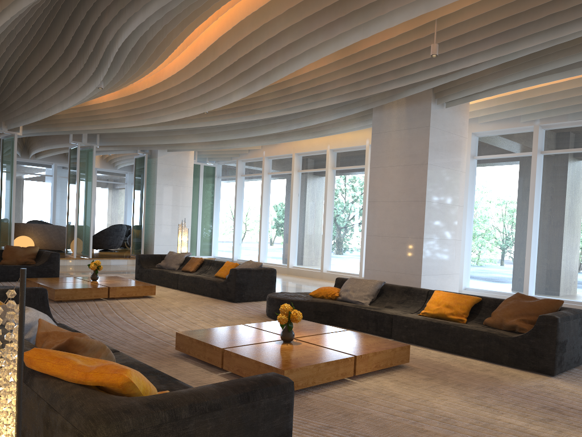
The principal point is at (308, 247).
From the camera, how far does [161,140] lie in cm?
1405

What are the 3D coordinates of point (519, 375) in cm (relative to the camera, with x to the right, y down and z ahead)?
(198, 120, 474)

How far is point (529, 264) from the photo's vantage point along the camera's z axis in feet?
31.5

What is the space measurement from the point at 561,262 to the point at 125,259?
11691 millimetres

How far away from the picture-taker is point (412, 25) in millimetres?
6447

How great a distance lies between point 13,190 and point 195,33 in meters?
8.27

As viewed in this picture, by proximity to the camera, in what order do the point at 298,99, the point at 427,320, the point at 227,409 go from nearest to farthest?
the point at 227,409 → the point at 427,320 → the point at 298,99

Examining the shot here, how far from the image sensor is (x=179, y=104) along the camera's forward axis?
10280mm

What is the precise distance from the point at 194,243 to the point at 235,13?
1111 cm

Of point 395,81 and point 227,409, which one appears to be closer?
point 227,409

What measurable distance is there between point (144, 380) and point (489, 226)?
9.50 m

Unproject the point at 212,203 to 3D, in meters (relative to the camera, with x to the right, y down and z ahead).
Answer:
(-3.31, -1.52, 17.33)

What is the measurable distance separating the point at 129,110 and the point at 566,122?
903 centimetres

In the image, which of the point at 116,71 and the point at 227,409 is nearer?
the point at 227,409

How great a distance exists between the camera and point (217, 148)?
47.6ft

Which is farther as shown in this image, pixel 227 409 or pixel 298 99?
pixel 298 99

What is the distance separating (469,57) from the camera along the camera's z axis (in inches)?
257

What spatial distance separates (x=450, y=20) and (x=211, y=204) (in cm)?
1236

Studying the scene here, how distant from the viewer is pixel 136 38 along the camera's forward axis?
6.46 m

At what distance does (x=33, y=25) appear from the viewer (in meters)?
7.36

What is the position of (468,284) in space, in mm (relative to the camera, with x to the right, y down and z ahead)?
(3417, 780, 10755)

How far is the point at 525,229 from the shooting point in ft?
32.5

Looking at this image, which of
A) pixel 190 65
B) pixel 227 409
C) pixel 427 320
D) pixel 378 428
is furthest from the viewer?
pixel 190 65
